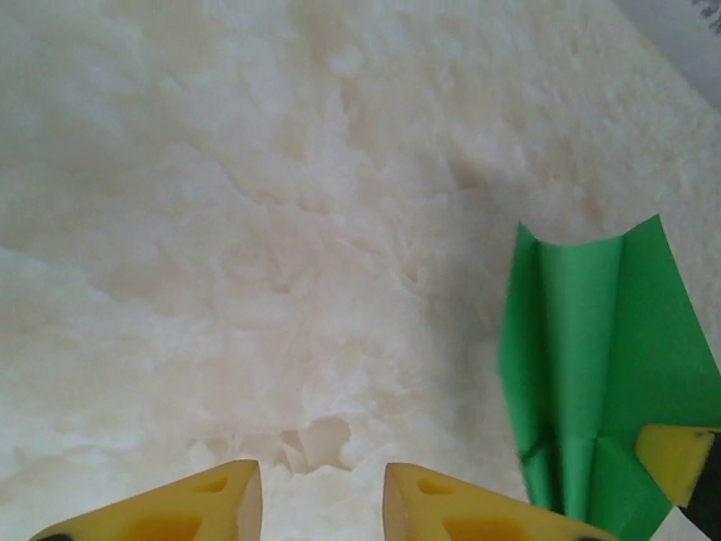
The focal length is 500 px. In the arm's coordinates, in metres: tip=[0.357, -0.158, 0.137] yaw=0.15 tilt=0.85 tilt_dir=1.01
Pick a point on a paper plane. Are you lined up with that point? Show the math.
Paper plane: pixel (592, 365)
Going straight down, the gripper lands at: (134, 431)
Gap right in the picture ≈ 0.195 m
Gap up in the picture ≈ 0.027 m
Picture right, in the arm's axes = (cos(yaw), sin(yaw)) = (cos(0.15), sin(0.15)) = (0.989, 0.149)
Picture up, in the arm's axes = (-sin(yaw), cos(yaw)) = (-0.149, 0.989)
Move = gap right · picture right + gap up · picture up = 0.195 · (0.989, 0.149) + 0.027 · (-0.149, 0.989) = (0.189, 0.056) m
Target = tip + move = (0.357, -0.158) + (0.189, 0.056) = (0.546, -0.102) m
Length of the move = √(0.189² + 0.056²) = 0.197 m
Lined up (within 0.02 m)? 0.197 ≥ 0.02, so no
